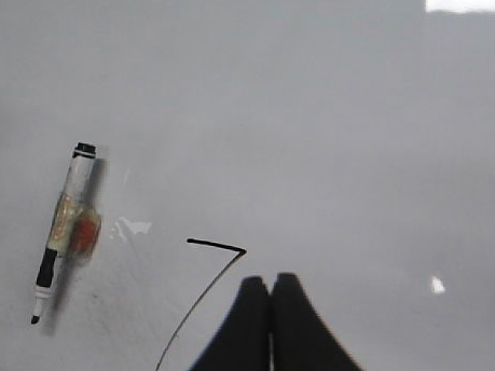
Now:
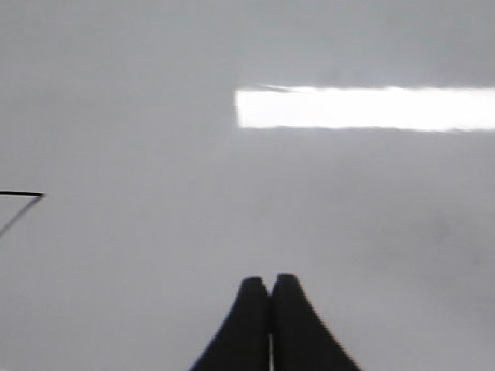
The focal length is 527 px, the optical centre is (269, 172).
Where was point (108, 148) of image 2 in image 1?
[309, 204]
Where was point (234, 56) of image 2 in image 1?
[461, 91]
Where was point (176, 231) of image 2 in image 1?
[386, 316]
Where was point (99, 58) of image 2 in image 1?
[296, 90]
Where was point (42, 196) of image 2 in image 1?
[243, 252]
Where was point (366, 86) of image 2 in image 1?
out of view
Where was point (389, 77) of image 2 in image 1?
out of view
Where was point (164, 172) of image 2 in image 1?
[372, 240]
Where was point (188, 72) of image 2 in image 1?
[399, 112]
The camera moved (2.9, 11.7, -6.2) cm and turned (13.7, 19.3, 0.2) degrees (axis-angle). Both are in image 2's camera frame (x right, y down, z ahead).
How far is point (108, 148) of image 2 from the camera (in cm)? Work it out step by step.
In image 1: (309, 204)
Lens distortion: small
Corrected for the turn = (309, 204) rotated by (-13.7, -19.3, -0.2) degrees = (125, 340)
Shift in y = 340 - 148 = 192 px
Pixels from centre = 340 - 172 = 168 px
Depth = (focal length × move down - pixels from centre × move ahead) / shift = (527 × 11.7 - 168 × (-6.2)) / 192 = (6165.9 - (-1041.6)) / 192 = 7207.5 / 192 = 37.5 cm
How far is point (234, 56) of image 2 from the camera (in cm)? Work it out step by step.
In image 1: (461, 91)
Lens distortion: small
Corrected for the turn = (461, 91) rotated by (-13.7, -19.3, -0.2) degrees = (274, 220)
Shift in y = 220 - 56 = 164 px
Pixels from centre = 220 - 172 = 48 px
Depth = (focal length × move down - pixels from centre × move ahead) / shift = (527 × 11.7 - 48 × (-6.2)) / 164 = (6165.9 - (-297.6)) / 164 = 6463.5 / 164 = 39.4 cm
